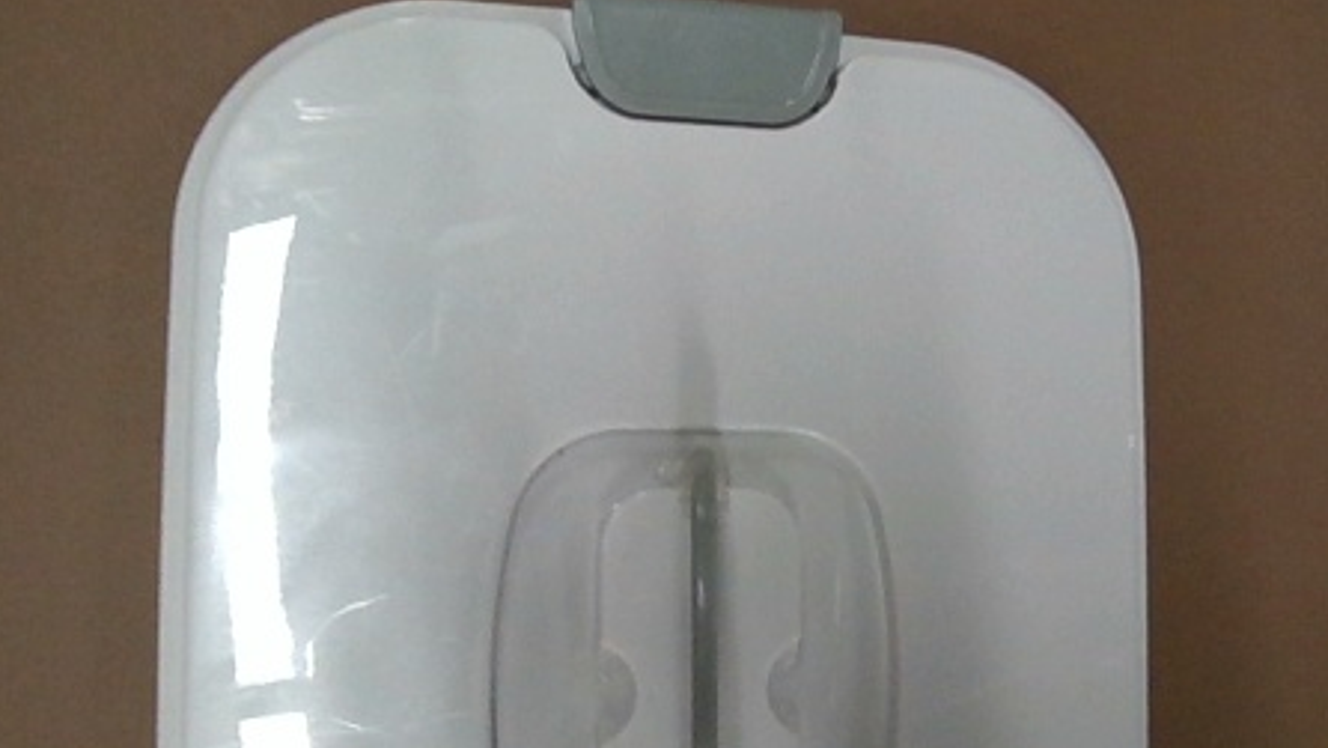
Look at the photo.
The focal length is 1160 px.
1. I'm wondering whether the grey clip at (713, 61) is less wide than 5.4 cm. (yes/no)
Yes.
